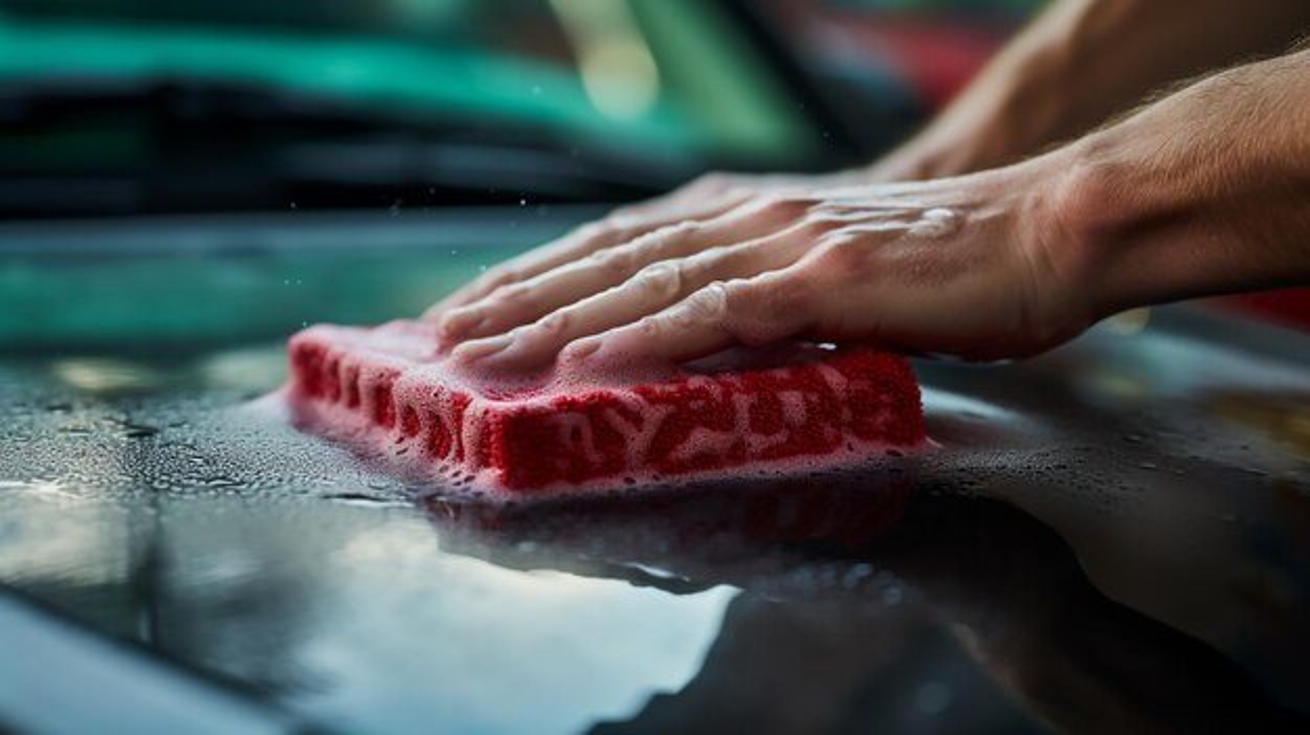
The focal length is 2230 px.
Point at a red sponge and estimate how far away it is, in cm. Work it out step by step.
Location: (603, 415)
Endpoints: (289, 396), (917, 421)
Size in the image = √((917 − 289)² + (421 − 396)²) = 628 px
Actual size ≈ 18.0 cm
Distance from the camera = focal length × actual size ÷ size in the image = 2230 × 18.0 ÷ 628 = 63.9 cm
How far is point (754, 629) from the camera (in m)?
0.521
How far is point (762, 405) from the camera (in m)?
0.640
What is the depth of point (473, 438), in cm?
61.8
